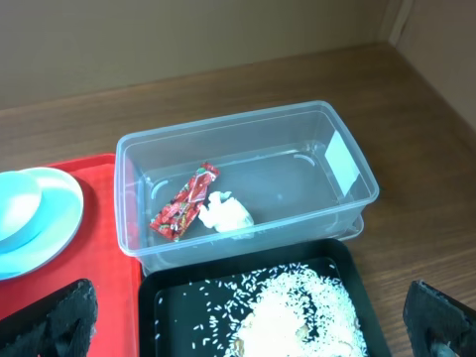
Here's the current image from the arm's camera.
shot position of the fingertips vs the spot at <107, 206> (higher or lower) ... lower
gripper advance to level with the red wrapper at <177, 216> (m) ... 0.32
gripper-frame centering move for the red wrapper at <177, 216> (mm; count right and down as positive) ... (-107, 172)
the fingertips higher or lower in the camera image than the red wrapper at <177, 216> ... lower
